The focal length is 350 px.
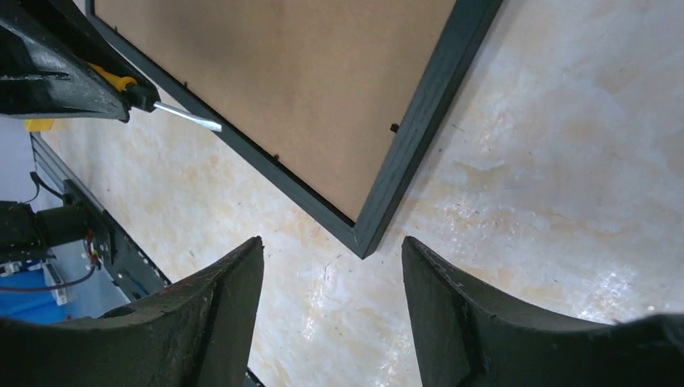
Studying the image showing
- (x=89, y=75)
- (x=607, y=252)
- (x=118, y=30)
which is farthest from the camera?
(x=118, y=30)

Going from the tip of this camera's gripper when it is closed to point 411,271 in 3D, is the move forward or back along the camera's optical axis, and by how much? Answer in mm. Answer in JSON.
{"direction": "back", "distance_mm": 22}

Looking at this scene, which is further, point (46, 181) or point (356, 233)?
point (46, 181)

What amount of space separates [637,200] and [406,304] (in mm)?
136

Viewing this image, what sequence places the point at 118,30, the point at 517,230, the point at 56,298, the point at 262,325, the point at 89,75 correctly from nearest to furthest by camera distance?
the point at 517,230
the point at 89,75
the point at 262,325
the point at 118,30
the point at 56,298

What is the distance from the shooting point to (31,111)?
0.213 metres

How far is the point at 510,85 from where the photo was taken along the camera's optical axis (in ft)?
0.530

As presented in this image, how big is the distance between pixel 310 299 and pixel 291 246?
0.047 m

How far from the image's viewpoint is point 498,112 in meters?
0.167

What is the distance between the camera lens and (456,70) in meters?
0.164

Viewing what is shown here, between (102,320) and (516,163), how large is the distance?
170mm

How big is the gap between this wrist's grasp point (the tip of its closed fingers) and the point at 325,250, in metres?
0.116

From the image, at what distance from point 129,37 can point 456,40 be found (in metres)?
0.356

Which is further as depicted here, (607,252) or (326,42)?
(326,42)

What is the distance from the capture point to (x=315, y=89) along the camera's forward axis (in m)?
0.221

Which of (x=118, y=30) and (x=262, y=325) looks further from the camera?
(x=118, y=30)

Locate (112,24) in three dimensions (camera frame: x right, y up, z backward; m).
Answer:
(-0.255, 0.190, -0.382)

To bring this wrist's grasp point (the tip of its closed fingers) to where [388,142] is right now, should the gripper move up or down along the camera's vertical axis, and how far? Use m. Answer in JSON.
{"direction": "up", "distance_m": 0.051}

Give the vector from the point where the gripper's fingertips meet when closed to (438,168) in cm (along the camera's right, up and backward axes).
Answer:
(5.7, 3.6, -4.4)

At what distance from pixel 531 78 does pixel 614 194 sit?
6.1cm

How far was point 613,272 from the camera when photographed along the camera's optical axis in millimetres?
153

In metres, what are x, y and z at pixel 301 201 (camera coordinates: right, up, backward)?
(-0.029, -0.004, -0.248)

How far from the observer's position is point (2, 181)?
73.7 cm

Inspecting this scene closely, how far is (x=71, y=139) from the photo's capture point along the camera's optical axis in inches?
23.15

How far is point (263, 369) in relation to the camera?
360 millimetres

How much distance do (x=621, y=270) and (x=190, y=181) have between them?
358 millimetres

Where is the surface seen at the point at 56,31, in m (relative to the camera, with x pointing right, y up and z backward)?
(-0.174, 0.100, -0.209)
